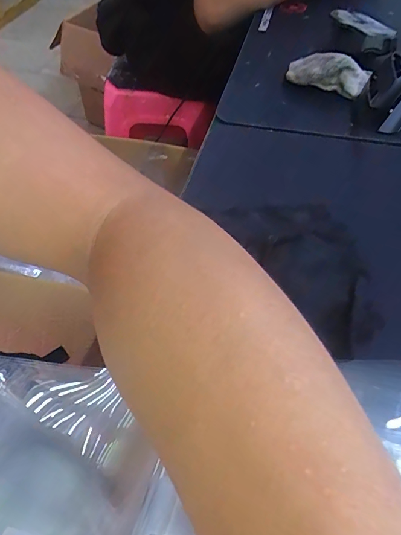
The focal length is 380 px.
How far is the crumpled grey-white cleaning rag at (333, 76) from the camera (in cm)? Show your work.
Edge pixels: (291, 61), (367, 83)
Actual size ≈ 11.0 cm
Apparent size = √((367 − 291)² + (83 − 61)²) = 79 px
Depth = focal length × actual size / apparent size = 380 × 11.0 / 79 = 52.9 cm
